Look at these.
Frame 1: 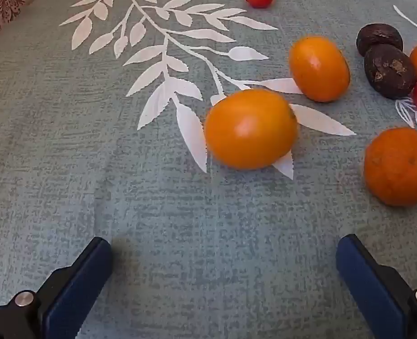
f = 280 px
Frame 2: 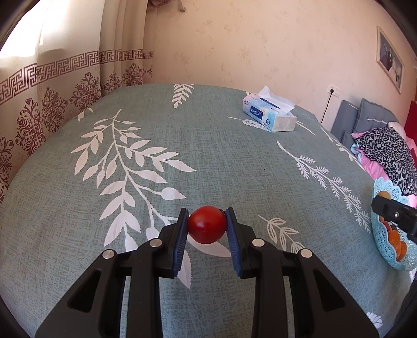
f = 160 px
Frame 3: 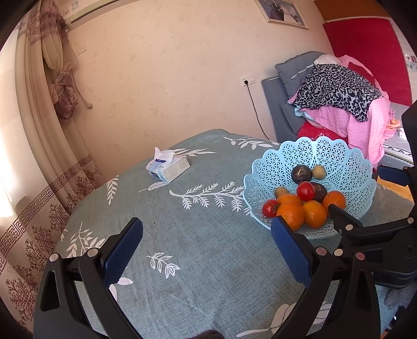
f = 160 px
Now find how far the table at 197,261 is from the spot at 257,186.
approx 15.7 centimeters

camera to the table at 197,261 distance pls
Its depth is about 21.6 centimeters.

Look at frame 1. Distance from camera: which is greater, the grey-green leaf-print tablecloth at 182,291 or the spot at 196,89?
the spot at 196,89

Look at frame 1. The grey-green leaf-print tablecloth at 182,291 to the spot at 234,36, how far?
Just about 18.9 centimeters.

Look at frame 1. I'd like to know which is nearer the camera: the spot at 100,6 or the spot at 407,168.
the spot at 407,168

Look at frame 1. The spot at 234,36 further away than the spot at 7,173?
Yes.

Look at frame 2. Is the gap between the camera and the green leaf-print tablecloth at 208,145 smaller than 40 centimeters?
Yes.

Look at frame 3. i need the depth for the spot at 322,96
I'd estimate 99.2 centimeters.

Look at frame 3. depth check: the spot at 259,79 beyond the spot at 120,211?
Yes.

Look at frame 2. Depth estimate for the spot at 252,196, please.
19.7 centimeters or so.

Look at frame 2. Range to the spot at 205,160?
24.0 centimeters.

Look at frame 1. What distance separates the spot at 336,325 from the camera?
Roughly 9.1 centimeters from the viewpoint.

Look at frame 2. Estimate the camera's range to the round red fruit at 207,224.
10.4 centimeters or so.

